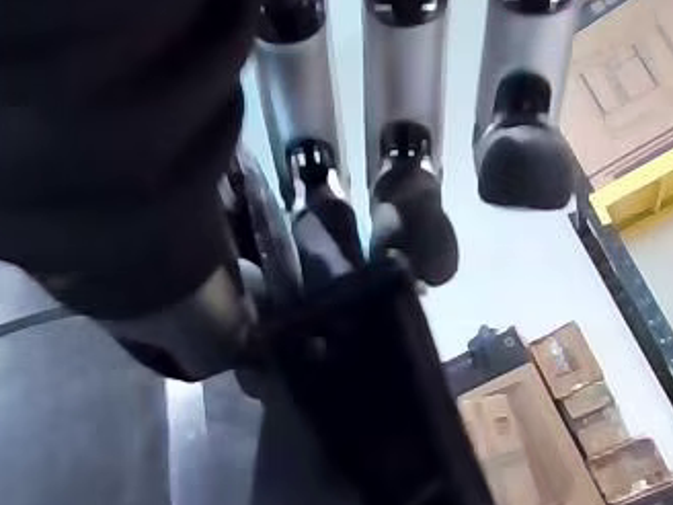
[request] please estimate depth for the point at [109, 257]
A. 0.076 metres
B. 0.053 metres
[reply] A.
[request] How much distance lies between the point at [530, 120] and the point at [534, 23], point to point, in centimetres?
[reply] 1.8 centimetres
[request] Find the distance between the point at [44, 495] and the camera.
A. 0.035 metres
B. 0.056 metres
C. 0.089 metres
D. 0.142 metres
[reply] D.
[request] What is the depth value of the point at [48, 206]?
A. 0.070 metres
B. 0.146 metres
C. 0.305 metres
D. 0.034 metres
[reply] A.
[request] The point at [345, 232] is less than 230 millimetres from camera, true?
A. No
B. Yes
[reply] B.
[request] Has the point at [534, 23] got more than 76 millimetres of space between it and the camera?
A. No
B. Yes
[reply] B.
